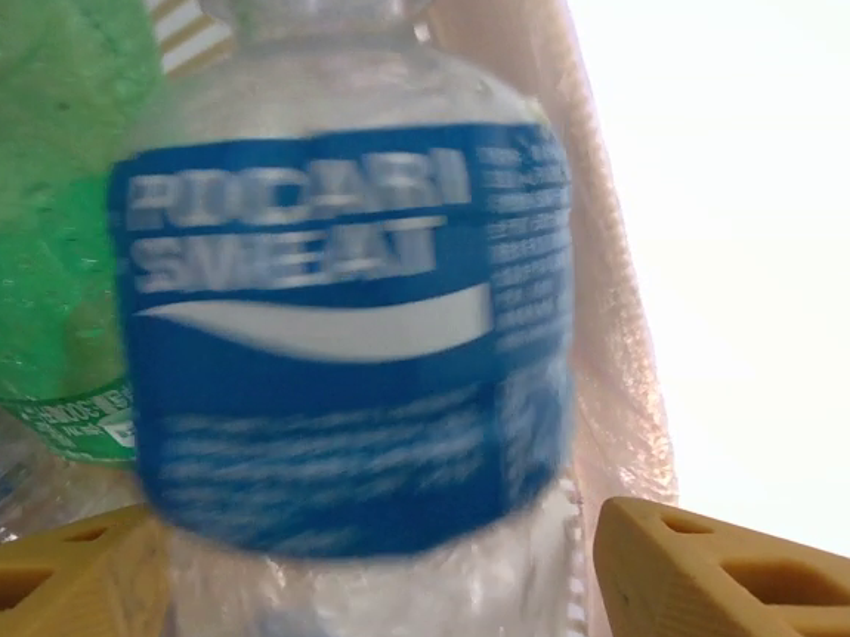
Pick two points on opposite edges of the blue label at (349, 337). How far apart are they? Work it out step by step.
Real span ≈ 5.5 cm
Edge pixels: (334, 133), (366, 556)
Apparent span = √((366 - 334)² + (556 - 133)²) = 424 px
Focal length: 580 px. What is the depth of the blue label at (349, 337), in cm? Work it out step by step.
Distance from the camera = focal length · real span / apparent span = 580 · 5.5 / 424 = 7.5 cm
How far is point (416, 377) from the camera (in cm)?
7.5
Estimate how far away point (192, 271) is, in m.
0.074
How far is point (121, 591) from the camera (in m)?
0.078
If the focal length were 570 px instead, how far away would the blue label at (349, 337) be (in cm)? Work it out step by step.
Distance from the camera = focal length · real span / apparent span = 570 · 5.5 / 424 = 7.4 cm
